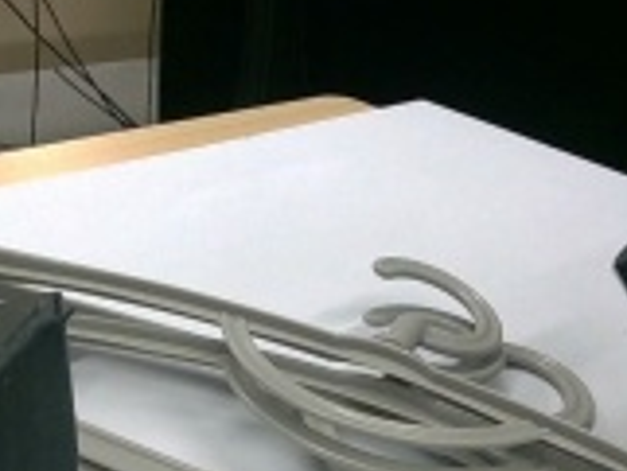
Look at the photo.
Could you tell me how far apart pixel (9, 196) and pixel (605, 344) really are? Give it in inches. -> My estimate is 12.6 in.
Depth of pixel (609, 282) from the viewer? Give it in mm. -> About 456 mm from the camera.
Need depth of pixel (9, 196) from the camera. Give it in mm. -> Looks like 465 mm.
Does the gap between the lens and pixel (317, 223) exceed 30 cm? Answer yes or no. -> yes
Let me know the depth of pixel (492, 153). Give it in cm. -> It's roughly 62.8 cm from the lens.
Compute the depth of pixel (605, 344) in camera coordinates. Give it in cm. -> The depth is 39.6 cm.
